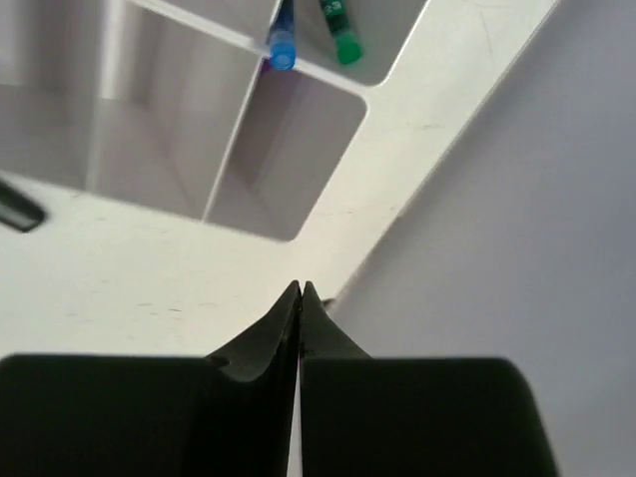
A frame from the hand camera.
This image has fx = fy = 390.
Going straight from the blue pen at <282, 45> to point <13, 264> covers 11 inches.
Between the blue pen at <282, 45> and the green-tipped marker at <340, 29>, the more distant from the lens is the green-tipped marker.
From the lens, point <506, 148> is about 19 inches away.
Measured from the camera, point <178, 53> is 9 inches away.
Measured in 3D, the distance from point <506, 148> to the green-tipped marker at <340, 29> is 15 inches.
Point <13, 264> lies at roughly 12 inches from the camera.
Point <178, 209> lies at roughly 8 inches from the camera.
